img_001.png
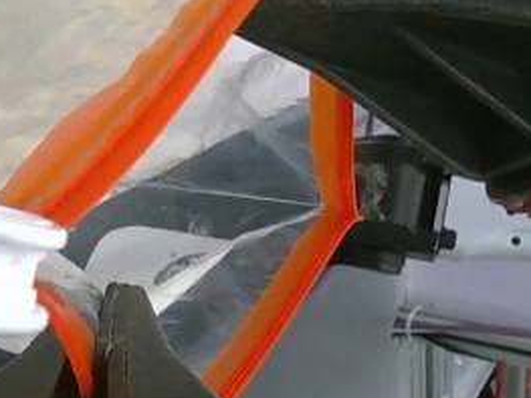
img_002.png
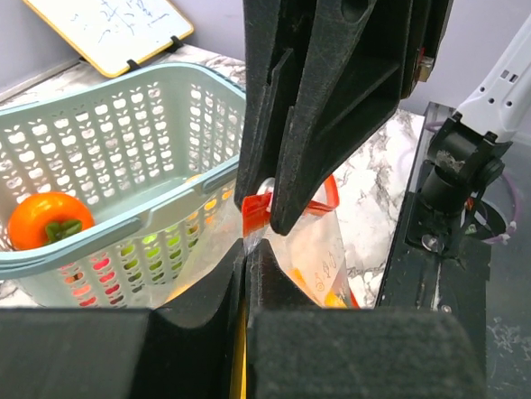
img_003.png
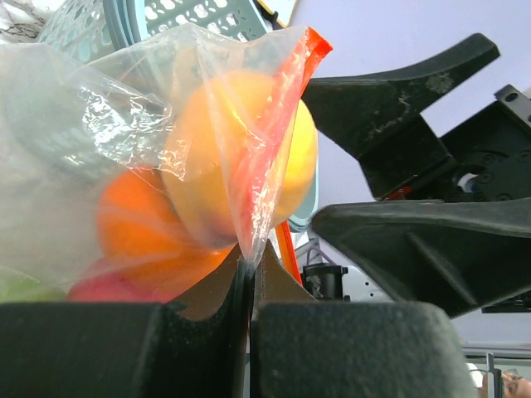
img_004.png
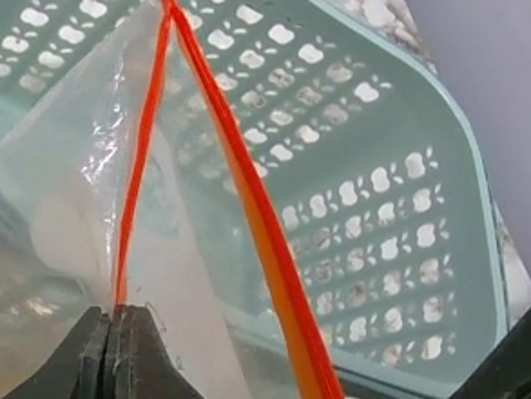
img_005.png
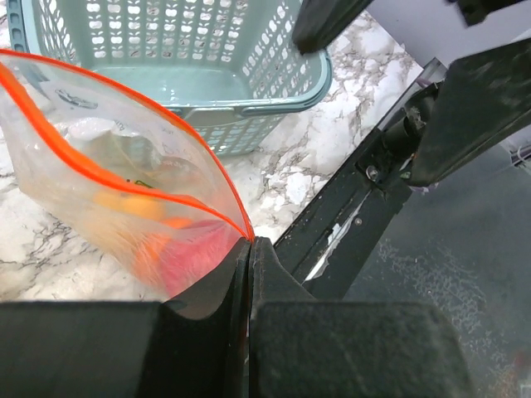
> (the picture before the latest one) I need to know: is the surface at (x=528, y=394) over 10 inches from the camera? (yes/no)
No
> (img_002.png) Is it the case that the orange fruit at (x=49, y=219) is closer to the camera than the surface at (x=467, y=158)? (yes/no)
Yes
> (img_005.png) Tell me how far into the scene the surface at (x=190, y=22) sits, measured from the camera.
Maybe 16.8 inches.
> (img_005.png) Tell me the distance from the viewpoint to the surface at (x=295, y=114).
That's 21.7 inches.
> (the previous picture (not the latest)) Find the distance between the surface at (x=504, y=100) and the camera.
Estimated at 32.9 inches.
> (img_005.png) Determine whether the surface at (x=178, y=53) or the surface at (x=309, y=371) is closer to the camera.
the surface at (x=309, y=371)
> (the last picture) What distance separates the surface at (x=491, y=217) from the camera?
Around 25.5 inches.
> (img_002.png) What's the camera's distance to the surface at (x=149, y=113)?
It's 17.3 inches away.
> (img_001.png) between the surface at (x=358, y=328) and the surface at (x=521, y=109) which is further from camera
That would be the surface at (x=358, y=328).
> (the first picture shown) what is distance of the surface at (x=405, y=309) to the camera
I'd say 35.6 inches.
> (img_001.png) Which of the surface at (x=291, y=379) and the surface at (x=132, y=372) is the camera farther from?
The farther one is the surface at (x=291, y=379).
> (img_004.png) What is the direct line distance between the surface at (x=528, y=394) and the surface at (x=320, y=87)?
Somewhere around 11.4 inches.
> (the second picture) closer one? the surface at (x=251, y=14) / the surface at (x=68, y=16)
It looks like the surface at (x=251, y=14) is nearer.
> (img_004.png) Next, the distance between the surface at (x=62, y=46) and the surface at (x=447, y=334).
It comes to 10.1 inches.
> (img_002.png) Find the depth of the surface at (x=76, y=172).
The depth is 16.3 inches.
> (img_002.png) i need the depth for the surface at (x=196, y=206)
Close to 12.1 inches.
